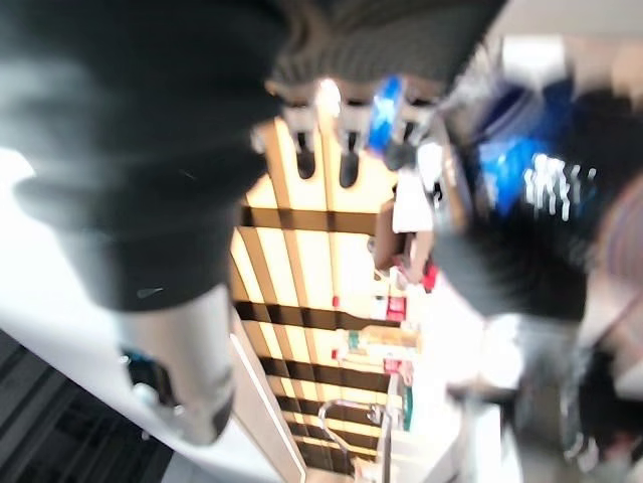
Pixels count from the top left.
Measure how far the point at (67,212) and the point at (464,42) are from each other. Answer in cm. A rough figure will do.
~8 cm

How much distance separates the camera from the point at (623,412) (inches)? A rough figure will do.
~5 in

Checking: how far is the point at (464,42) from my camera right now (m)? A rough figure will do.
~0.07 m

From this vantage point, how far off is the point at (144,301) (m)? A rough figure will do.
~0.07 m

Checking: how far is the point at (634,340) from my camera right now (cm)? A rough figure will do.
~11 cm

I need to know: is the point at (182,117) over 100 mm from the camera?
no

